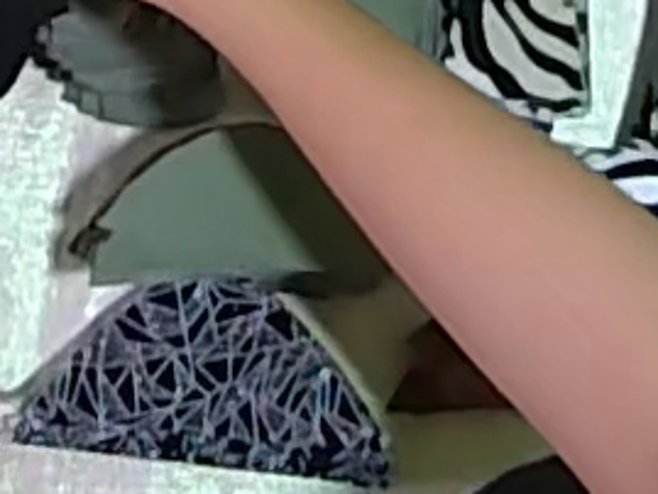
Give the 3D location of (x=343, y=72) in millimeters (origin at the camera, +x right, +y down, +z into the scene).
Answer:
(4, -55, 438)

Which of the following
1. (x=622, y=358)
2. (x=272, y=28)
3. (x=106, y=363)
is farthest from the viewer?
(x=106, y=363)

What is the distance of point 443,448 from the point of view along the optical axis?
0.597 metres

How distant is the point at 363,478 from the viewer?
573 mm

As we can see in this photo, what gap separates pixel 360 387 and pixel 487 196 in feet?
0.614

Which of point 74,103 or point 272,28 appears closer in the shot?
point 272,28

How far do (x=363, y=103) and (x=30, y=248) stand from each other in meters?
0.209

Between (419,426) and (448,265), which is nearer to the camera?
(448,265)

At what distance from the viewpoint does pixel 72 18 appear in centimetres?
53.7

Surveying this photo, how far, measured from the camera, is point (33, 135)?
0.588 metres

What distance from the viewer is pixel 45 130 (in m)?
0.590

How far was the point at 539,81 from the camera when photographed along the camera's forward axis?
565 millimetres

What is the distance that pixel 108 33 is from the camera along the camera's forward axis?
1.766ft

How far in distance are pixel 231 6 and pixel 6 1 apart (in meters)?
0.145

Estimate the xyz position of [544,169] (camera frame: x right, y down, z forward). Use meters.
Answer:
(0.064, -0.023, 0.421)

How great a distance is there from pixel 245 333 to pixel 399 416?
0.263 feet

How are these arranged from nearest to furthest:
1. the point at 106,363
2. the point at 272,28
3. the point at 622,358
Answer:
the point at 622,358
the point at 272,28
the point at 106,363

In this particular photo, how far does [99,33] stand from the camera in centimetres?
53.8

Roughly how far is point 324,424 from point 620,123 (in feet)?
0.629

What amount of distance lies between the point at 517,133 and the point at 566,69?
15.3cm

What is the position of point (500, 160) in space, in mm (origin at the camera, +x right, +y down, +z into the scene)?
(51, -26, 424)

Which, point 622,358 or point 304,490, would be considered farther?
point 304,490

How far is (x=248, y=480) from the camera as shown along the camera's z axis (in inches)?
23.10
